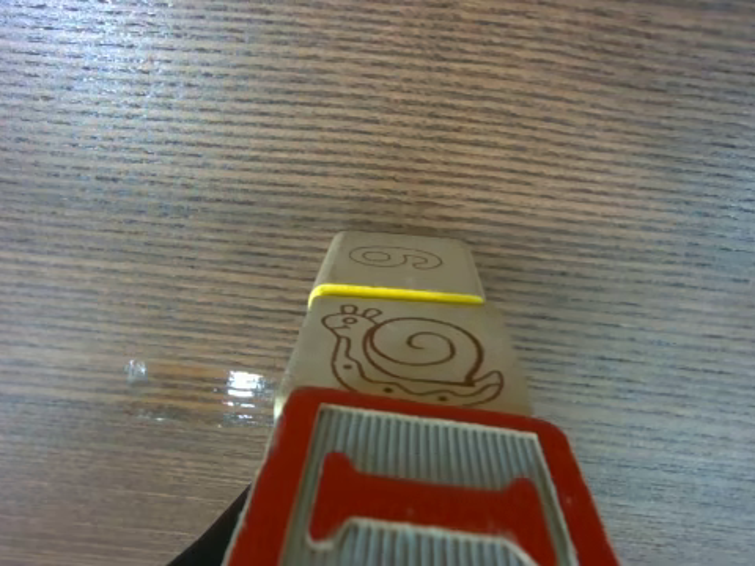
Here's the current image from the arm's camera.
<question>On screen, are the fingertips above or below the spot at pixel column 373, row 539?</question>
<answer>above</answer>
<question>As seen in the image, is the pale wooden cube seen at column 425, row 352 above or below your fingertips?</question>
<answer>above</answer>
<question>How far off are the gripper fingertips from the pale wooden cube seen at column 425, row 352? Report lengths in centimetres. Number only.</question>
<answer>3.3</answer>
